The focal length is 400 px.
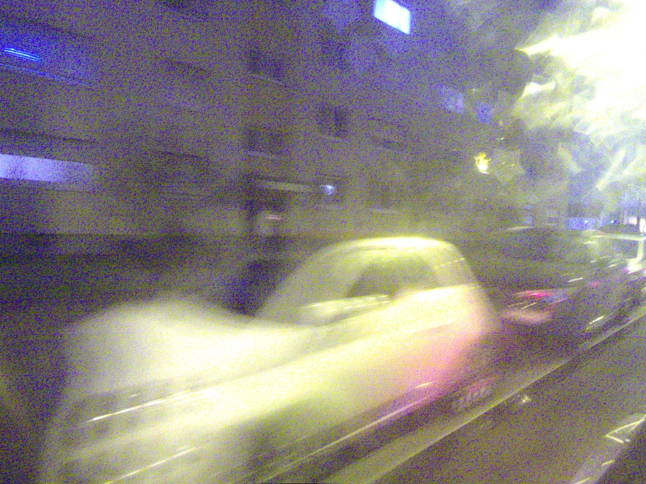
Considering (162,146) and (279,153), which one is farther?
(279,153)

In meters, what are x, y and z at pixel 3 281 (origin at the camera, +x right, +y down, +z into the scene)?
(-5.35, 0.64, 6.38)

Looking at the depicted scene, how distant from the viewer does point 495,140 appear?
81.5 ft

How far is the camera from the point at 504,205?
84.0ft

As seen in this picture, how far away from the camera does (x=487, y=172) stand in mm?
24366

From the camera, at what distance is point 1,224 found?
31.3ft

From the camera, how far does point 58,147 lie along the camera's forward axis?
10359 mm

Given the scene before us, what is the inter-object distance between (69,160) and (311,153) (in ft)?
27.6

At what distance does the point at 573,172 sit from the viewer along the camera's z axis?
32616mm

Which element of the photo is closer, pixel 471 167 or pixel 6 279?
pixel 6 279

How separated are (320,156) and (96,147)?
8.22 meters

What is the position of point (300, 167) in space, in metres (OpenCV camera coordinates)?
(-0.91, -2.76, 15.47)

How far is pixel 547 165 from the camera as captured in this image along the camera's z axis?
2959cm

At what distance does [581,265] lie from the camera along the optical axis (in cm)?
567

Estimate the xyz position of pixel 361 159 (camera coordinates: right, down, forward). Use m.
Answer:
(1.66, -3.49, 17.61)

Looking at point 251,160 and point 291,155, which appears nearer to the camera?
point 251,160

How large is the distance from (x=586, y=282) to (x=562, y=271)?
290 mm

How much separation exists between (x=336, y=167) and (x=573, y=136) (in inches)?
979

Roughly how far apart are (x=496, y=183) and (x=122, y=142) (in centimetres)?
2155

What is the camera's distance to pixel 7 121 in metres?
9.48

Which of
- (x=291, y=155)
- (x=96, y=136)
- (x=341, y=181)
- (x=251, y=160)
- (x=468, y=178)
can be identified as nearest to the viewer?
(x=96, y=136)

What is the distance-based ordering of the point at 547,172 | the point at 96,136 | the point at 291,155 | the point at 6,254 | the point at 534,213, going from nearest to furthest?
the point at 6,254, the point at 96,136, the point at 291,155, the point at 534,213, the point at 547,172

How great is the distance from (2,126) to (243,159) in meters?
6.82
